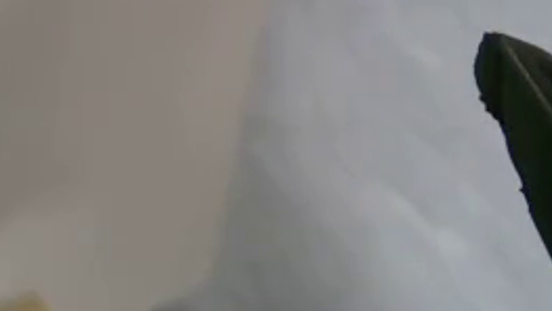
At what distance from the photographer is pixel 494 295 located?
0.68 meters

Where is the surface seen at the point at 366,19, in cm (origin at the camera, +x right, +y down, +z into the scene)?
(8.7, -13.5, 68.9)

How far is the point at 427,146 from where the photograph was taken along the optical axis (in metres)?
0.68

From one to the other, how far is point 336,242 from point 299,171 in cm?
7.6

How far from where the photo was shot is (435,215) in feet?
2.24

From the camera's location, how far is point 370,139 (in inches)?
27.05

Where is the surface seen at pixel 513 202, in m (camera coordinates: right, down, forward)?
(0.212, 0.040, 0.676)

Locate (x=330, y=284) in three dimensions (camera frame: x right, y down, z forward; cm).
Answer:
(4.8, 12.0, 69.2)

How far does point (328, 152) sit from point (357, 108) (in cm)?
5.1

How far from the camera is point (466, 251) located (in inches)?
26.85

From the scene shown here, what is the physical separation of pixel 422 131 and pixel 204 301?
271 millimetres

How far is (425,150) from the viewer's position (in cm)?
68.3

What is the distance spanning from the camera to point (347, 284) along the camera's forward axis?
0.69m

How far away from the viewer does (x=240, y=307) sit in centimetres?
70.5

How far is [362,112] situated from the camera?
688 mm
